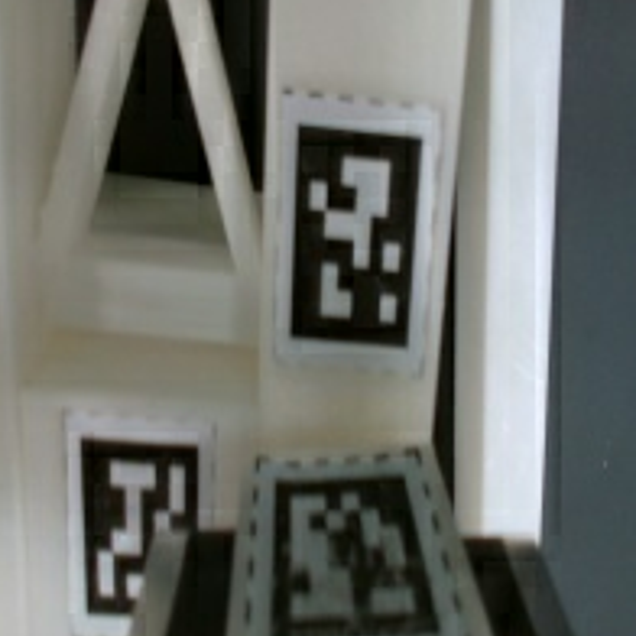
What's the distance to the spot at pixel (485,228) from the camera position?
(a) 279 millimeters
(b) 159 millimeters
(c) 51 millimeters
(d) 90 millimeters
(b) 159 millimeters

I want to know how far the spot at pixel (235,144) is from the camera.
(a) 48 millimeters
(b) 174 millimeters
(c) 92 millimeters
(c) 92 millimeters

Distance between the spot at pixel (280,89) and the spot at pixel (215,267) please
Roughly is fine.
24 millimeters

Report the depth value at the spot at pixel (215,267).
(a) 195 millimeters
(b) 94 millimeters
(b) 94 millimeters

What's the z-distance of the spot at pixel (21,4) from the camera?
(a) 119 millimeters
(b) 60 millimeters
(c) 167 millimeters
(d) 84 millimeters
(d) 84 millimeters

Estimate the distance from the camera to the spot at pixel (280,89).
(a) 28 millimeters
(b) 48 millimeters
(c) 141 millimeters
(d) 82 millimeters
(d) 82 millimeters

